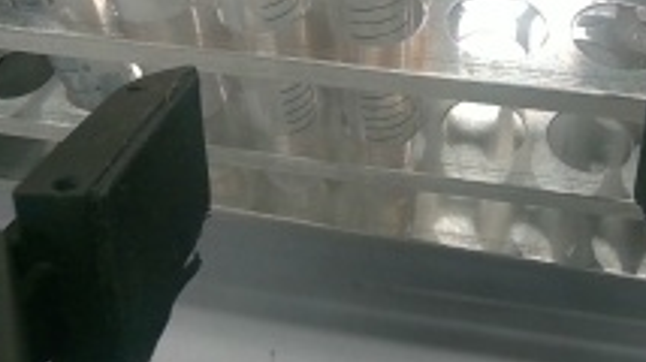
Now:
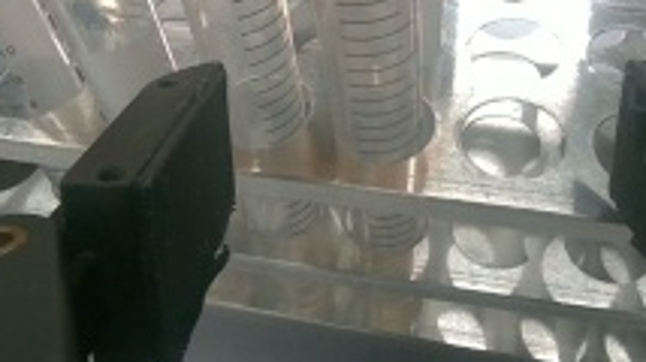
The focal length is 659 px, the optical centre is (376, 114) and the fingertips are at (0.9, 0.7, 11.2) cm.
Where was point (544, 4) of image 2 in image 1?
out of view
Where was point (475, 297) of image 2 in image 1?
[466, 186]
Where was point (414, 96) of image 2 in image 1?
out of view
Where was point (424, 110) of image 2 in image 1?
[415, 1]
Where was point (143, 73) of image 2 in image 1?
out of view
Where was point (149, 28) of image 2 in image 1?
out of view
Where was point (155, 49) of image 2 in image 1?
out of view
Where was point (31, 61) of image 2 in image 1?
out of view
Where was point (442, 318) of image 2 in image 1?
[437, 218]
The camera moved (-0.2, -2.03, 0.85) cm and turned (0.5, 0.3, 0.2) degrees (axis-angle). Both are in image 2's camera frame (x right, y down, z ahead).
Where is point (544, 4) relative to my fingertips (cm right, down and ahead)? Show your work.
Match in image 1: out of view, so can't triangulate
Estimated depth ≈ 14.2 cm
Right of the camera = (x − centre x) × depth ÷ focal length = (544 − 376) × 14.2 ÷ 659 = 3.6 cm
Down from the camera = (y − centre y) × depth ÷ focal length = (4 − 114) × 14.2 ÷ 659 = -2.4 cm
From the fingertips = (right, down, depth) − fingertips = (3.6, -2.4, 14.2) − (0.9, 0.7, 11.2) = (2.7, -3.1, 3.0) cm
If I closed now, would that point be between the fingertips? no
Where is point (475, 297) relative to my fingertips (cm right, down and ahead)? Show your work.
Match in image 1: (466, 186)
Lens distortion: small
With the camera's turn undone = (466, 186) rotated by (-0.5, -0.3, -0.2) degrees = (463, 191)
Parallax in y = 191 − 297 = -106 px
Pixels from centre = 191 − 114 = 77 px
Depth = (focal length × move down − pixels from centre × move ahead) ÷ parallax = (659 × (-2.03) − 77 × 0.85) ÷ (-106) = (-1337.77 − 65.45) ÷ (-106) = -1403.22 ÷ (-106) = 13.2 cm
Right of the camera = (x − centre x) × depth ÷ focal length = (475 − 376) × 13.2 ÷ 659 = 2.0 cm
Down from the camera = (y − centre y) × depth ÷ focal length = (297 − 114) × 13.2 ÷ 659 = 3.7 cm
From the fingertips = (right, down, depth) − fingertips = (2.0, 3.7, 13.2) − (0.9, 0.7, 11.2) = (1.1, 3.0, 2.0) cm
If I closed now, would that point be between the fingertips? no
